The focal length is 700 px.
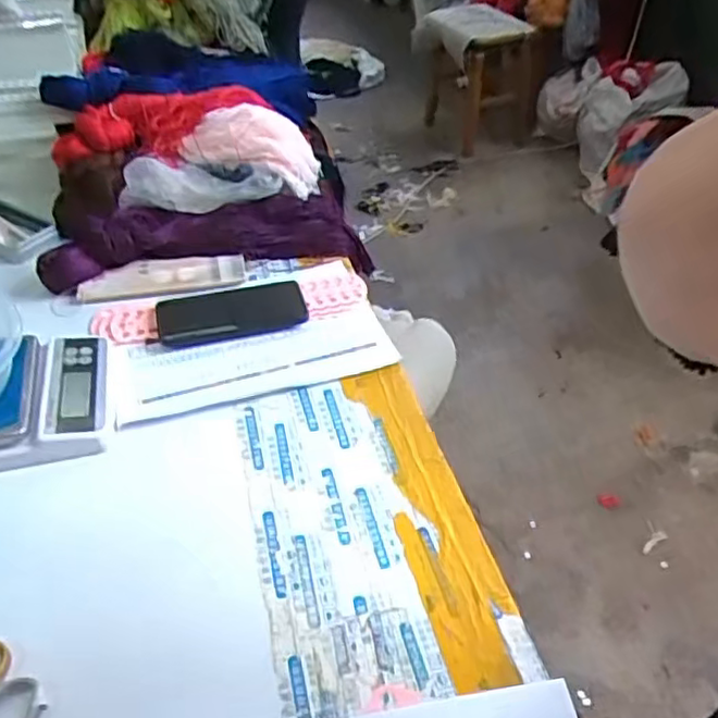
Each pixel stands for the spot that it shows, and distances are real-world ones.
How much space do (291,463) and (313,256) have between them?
37.2 centimetres

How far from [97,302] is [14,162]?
0.388 metres

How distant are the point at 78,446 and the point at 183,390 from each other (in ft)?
0.427

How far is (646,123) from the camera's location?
256.8 cm

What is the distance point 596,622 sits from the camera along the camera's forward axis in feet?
4.268

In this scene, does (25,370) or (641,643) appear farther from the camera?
(641,643)

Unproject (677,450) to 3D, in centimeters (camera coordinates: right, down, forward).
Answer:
(73.1, 21.1, 159.7)

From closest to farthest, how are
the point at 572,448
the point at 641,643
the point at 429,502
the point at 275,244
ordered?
the point at 429,502
the point at 275,244
the point at 641,643
the point at 572,448

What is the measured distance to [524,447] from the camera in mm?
1661

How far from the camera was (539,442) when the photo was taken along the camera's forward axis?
167.8 centimetres

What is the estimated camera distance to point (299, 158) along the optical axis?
40.29 inches

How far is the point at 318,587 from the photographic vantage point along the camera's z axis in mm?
553

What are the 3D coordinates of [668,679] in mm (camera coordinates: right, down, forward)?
(546, 566, 1227)

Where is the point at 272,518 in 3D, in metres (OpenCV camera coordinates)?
(-0.076, 0.140, 0.609)

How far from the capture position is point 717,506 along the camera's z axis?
4.814ft

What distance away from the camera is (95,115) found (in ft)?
3.399

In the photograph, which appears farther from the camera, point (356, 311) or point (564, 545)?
point (564, 545)

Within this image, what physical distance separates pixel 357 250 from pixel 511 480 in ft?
2.640

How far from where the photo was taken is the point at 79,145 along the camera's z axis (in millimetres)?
1023

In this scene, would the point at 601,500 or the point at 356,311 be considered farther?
the point at 601,500

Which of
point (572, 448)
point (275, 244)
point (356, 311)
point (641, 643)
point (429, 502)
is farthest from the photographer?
point (572, 448)

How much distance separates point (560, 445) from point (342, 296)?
0.994 metres

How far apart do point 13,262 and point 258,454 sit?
0.515 metres
